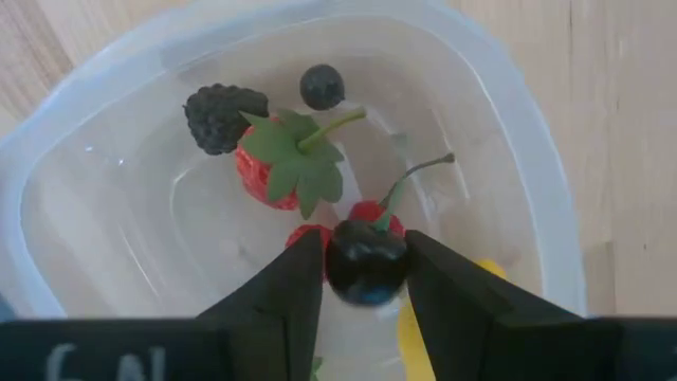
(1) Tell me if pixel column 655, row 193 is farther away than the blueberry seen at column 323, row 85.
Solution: yes
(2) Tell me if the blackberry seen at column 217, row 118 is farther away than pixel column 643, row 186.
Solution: no
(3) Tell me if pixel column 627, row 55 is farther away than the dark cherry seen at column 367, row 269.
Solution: yes
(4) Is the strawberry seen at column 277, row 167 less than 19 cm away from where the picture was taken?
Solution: yes
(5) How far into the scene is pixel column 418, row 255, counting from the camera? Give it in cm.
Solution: 9 cm
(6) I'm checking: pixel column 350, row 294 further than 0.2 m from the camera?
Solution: no
